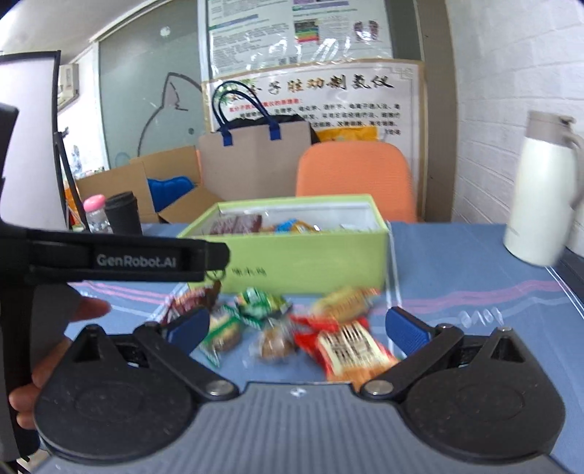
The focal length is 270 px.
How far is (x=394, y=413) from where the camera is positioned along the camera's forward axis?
0.152 ft

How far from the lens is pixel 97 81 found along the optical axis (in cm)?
112.9

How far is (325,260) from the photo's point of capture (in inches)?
13.07

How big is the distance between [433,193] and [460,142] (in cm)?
26.3

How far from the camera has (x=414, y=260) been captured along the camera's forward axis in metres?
0.413

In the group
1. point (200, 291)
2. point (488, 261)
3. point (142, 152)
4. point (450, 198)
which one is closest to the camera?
point (200, 291)

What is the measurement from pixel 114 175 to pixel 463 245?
2.937 ft

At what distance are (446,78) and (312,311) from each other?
109.9cm

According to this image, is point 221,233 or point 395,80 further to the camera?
point 395,80

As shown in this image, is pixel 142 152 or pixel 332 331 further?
pixel 142 152

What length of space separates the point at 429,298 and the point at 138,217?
601 mm

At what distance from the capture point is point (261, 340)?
0.853 feet

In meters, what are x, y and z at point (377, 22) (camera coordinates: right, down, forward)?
(0.306, -0.894, 0.792)

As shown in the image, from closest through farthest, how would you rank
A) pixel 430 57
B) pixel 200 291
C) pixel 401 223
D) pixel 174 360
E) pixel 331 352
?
1. pixel 174 360
2. pixel 331 352
3. pixel 200 291
4. pixel 401 223
5. pixel 430 57

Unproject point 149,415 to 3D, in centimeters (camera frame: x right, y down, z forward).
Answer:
(-3.1, 3.5, 4.1)

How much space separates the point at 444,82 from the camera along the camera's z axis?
0.849 m

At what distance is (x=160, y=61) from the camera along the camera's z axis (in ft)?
3.443

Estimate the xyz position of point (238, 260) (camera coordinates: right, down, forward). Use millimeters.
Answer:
(-81, 22, 346)

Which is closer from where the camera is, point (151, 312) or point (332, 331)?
point (332, 331)

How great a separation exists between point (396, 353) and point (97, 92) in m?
1.991

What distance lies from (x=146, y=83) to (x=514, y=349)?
1.666 metres

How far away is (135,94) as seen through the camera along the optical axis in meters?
1.153

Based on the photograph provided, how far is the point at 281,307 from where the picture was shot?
0.304 m
